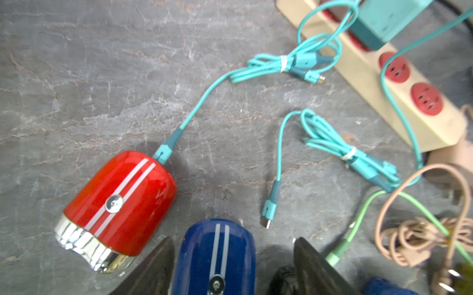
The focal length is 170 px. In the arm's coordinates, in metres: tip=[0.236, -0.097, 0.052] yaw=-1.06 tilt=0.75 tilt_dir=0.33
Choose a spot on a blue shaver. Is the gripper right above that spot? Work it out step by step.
Blue shaver: at (217, 255)
Where the gripper would land: (230, 234)
Error right in the image ~ -0.009 m
Error up in the image ~ -0.011 m
Image right, in the arm's axes = (cos(yaw), sin(yaw)) = (cos(-1.06), sin(-1.06)) = (0.489, -0.872)
Image up, in the arm's axes = (-sin(yaw), cos(yaw)) = (0.872, 0.489)
Move = error right * image right + error up * image up = -0.009 * (0.489, -0.872) + (-0.011) * (0.872, 0.489) = (-0.014, 0.002) m
Goal = tip + move = (0.236, -0.097) + (-0.014, 0.002) = (0.222, -0.095) m
Length of the move = sqrt((-0.014)**2 + 0.002**2) = 0.014 m
Lined up (within 0.02 m)? 0.014 < 0.02, so yes
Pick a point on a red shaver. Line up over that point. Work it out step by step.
Red shaver: at (120, 201)
Where the gripper would land: (230, 234)
Error right in the image ~ -0.073 m
Error up in the image ~ 0.021 m
Image right, in the arm's axes = (cos(yaw), sin(yaw)) = (cos(-1.06), sin(-1.06)) = (0.489, -0.872)
Image up, in the arm's axes = (-sin(yaw), cos(yaw)) = (0.872, 0.489)
Move = error right * image right + error up * image up = -0.073 * (0.489, -0.872) + 0.021 * (0.872, 0.489) = (-0.017, 0.074) m
Goal = tip + move = (0.236, -0.097) + (-0.017, 0.074) = (0.219, -0.023) m
Length of the move = sqrt((-0.017)**2 + 0.074**2) = 0.076 m
Already lined up (within 0.02 m)? 0.076 >= 0.02, so no
